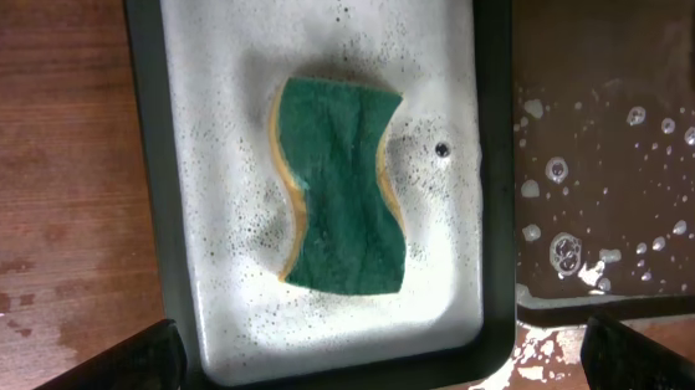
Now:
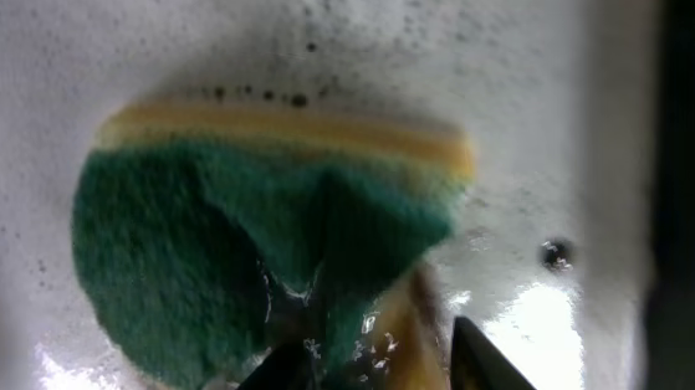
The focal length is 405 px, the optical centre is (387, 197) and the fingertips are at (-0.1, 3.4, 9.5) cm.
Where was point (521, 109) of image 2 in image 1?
[426, 86]
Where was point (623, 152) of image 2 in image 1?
[467, 106]
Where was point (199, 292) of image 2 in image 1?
[322, 142]
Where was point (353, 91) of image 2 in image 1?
[360, 77]
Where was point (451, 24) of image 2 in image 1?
[398, 52]
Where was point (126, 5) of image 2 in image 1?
[282, 42]
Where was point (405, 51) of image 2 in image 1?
[381, 61]
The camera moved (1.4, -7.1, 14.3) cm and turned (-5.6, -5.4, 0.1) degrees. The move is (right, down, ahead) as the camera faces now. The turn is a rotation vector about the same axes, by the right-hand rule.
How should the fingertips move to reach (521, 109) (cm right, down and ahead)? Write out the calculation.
In image 1: (426, 86)
Lens distortion: small
Corrected for the turn = (426, 86) rotated by (5.6, 5.4, -0.1) degrees = (467, 40)
Disparity in y = 40 - 109 = -69 px
Pixels from centre = 40 - 197 = -157 px
Depth = (focal length · move down - pixels from centre · move ahead) / disparity = (405 · (-7.1) - (-157) · 14.3) / (-69) = (-2875.5 - (-2245.1)) / (-69) = -630.4 / (-69) = 9.1 cm
Right of the camera = (x - centre x) · depth / focal length = (521 - 387) · 9.1 / 405 = 3.0 cm
Down from the camera = (y - centre y) · depth / focal length = (109 - 197) · 9.1 / 405 = -2.0 cm
Offset = (right, down, depth) - fingertips = (3.0, -2.0, 9.1) - (-0.1, 3.4, 9.5) = (3.1, -5.4, -0.4) cm
Between the fingers? no
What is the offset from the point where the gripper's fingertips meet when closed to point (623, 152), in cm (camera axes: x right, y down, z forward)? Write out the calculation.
In image 1: (467, 106)
Lens distortion: small
Corrected for the turn = (467, 106) rotated by (5.6, 5.4, -0.1) degrees = (510, 60)
Disparity in x = 510 - 623 = -113 px
Pixels from centre = 510 - 387 = 123 px
Depth = (focal length · move right - pixels from centre · move ahead) / disparity = (405 · 1.4 - 123 · 14.3) / (-113) = (567 - 1758.9) / (-113) = -1191.9 / (-113) = 10.5 cm
Right of the camera = (x - centre x) · depth / focal length = (623 - 387) · 10.5 / 405 = 6.1 cm
Down from the camera = (y - centre y) · depth / focal length = (152 - 197) · 10.5 / 405 = -1.2 cm
Offset = (right, down, depth) - fingertips = (6.1, -1.2, 10.5) - (-0.1, 3.4, 9.5) = (6.2, -4.6, 1.0) cm
Between the fingers? no
